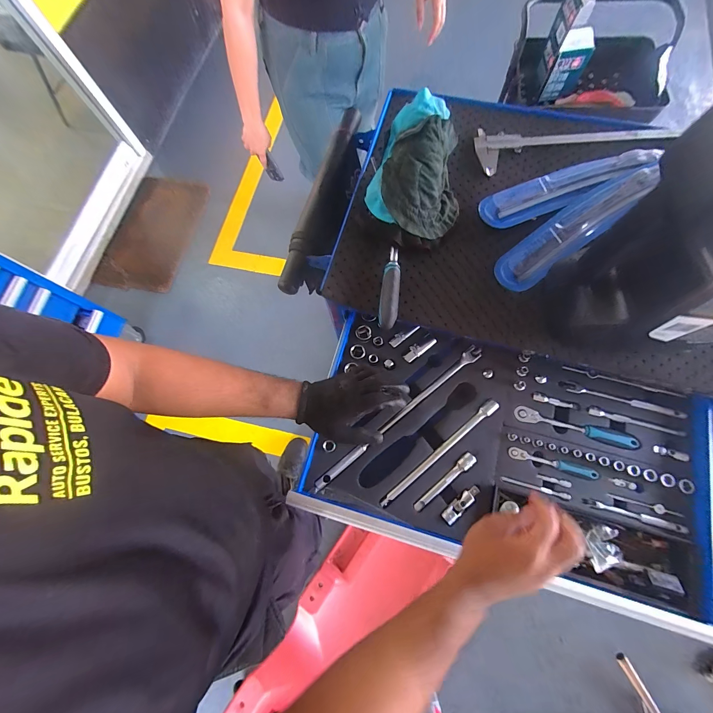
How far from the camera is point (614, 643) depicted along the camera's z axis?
1.083 m

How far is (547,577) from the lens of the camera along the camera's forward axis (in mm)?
337

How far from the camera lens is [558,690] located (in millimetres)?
1067

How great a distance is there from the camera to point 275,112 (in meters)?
1.554

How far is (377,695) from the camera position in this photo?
29.4 cm

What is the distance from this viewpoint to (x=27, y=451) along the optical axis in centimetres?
19.3

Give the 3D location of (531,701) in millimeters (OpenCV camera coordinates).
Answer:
(602, 1189, 1067)

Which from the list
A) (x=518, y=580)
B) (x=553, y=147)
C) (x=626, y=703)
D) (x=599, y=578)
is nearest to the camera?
(x=518, y=580)

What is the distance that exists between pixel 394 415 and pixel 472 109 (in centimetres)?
61.8

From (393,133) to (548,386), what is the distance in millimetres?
481

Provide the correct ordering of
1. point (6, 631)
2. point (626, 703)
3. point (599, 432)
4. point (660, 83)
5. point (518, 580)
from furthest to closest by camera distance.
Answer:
point (626, 703) → point (660, 83) → point (599, 432) → point (518, 580) → point (6, 631)

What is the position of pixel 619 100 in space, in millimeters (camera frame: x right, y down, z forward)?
(797, -774, 937)

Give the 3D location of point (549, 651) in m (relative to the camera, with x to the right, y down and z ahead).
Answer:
(0.673, 1.027, 1.077)

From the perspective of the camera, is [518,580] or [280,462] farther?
[280,462]

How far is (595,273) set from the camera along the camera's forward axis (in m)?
0.360

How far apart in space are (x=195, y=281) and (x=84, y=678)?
1.803 meters

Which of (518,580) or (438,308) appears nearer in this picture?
(518,580)

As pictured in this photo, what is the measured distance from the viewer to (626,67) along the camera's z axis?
1020 millimetres

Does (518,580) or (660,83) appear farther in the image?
(660,83)

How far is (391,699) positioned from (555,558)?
216mm

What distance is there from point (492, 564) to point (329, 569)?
101.7cm

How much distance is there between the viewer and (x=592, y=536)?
1.512ft

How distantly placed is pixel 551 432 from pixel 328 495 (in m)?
0.374
